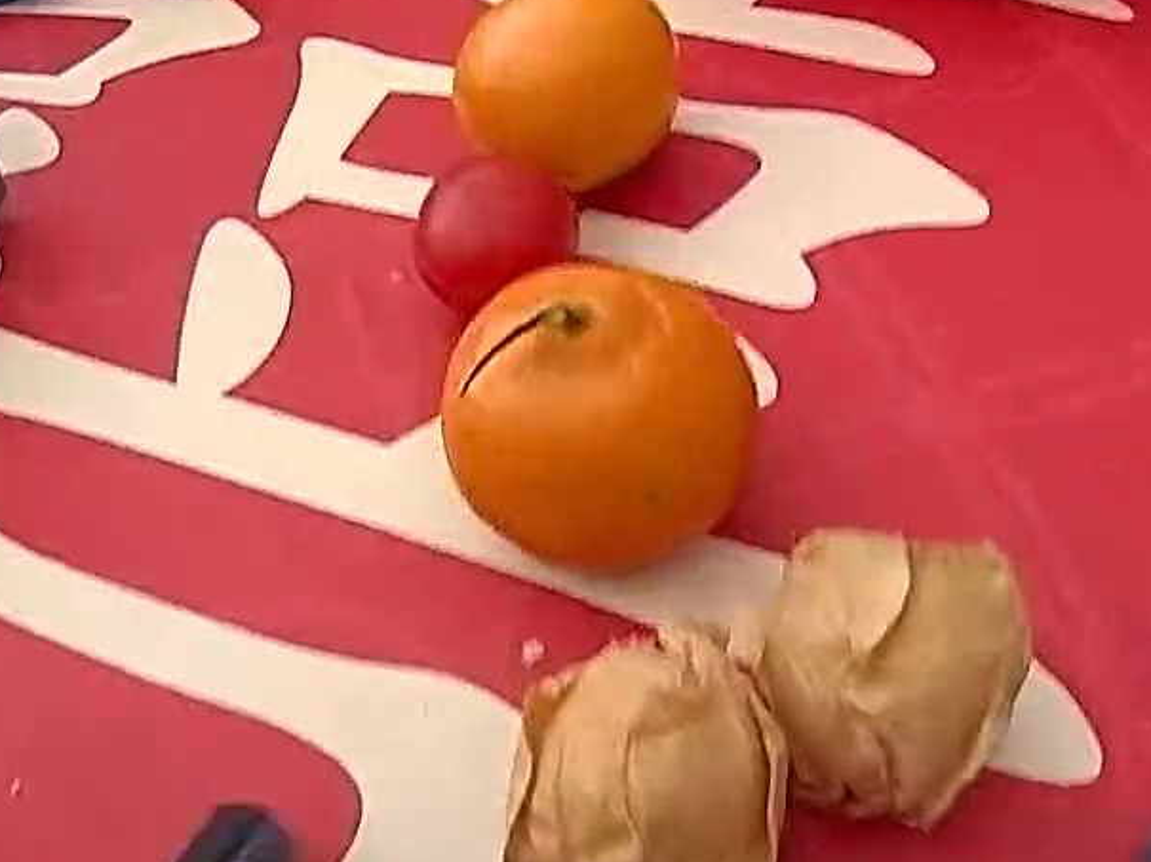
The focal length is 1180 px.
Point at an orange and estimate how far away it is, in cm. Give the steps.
Location: (592, 402)
Edge pixels: (445, 380), (750, 456)
Span in the image = √((750 − 445)² + (456 − 380)²) = 314 px
True span ≈ 3.4 cm
Distance from the camera = focal length × true span / span in the image = 1180 × 3.4 / 314 = 12.8 cm
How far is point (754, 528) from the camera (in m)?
0.143
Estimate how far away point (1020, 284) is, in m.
0.169
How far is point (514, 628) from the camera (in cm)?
13.6
